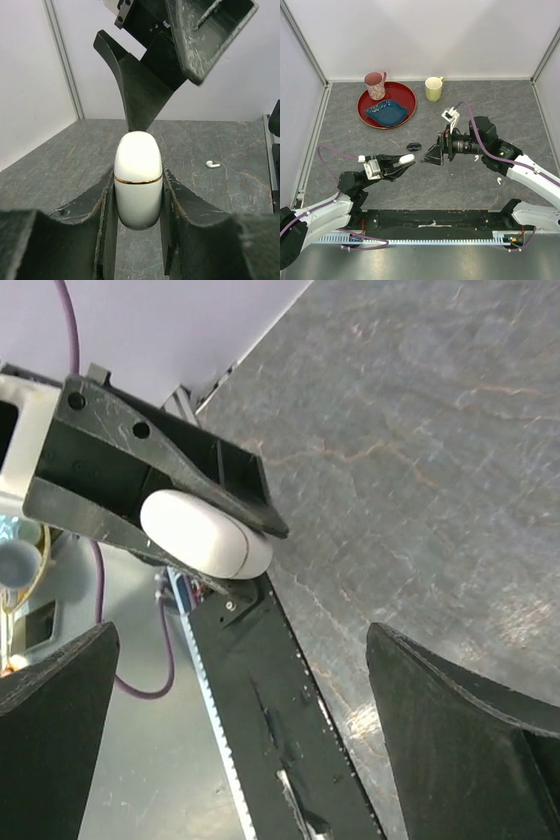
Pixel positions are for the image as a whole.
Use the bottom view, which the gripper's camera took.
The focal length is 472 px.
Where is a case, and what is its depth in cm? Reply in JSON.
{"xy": [208, 534], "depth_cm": 17.6}
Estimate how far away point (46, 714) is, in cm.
9.6
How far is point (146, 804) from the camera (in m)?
0.518
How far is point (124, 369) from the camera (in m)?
0.681
